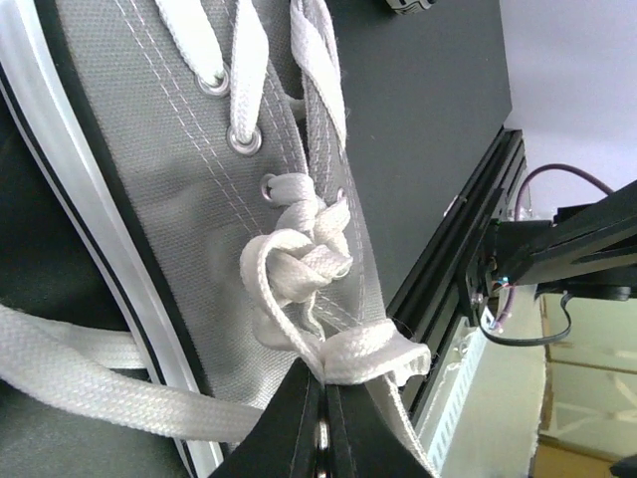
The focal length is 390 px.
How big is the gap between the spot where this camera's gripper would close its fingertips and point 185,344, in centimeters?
3.7

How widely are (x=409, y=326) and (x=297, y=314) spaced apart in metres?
0.201

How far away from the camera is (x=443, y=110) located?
13.42 inches

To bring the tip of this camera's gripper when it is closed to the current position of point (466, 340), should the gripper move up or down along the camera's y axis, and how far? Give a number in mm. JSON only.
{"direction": "down", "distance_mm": 58}

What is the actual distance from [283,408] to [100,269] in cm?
7.2

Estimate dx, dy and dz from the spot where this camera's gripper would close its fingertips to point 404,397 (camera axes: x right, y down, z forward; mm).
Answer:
(58, 73, 170)

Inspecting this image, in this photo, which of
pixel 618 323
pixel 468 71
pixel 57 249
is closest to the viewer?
pixel 57 249

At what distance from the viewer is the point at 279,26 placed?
0.333 ft

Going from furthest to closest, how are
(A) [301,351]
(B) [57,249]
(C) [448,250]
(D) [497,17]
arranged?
(D) [497,17], (C) [448,250], (B) [57,249], (A) [301,351]

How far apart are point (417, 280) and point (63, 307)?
0.241 metres

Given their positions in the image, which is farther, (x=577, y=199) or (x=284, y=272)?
(x=577, y=199)

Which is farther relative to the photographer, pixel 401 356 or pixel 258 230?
pixel 258 230

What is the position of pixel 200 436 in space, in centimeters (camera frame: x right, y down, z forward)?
(-2.6, 4.3, 8.6)

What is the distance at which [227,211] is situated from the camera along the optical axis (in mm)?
108

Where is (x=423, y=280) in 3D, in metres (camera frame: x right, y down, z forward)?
(0.082, 0.030, 0.307)

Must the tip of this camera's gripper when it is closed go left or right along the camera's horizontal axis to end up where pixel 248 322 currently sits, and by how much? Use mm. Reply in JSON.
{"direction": "left", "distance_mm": 21}

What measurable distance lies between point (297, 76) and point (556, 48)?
0.580 meters

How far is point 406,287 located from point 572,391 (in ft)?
10.773

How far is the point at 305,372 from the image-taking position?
8.0 cm

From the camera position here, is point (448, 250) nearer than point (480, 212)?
Yes

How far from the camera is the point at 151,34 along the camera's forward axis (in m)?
0.090

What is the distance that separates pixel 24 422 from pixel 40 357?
0.103 feet

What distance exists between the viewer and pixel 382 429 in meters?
0.059

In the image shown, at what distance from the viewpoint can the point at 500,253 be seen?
1.318 ft

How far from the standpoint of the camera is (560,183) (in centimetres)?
64.0

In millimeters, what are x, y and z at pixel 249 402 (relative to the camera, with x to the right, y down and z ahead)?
(-21, 47, 114)

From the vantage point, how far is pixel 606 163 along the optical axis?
58.9 centimetres
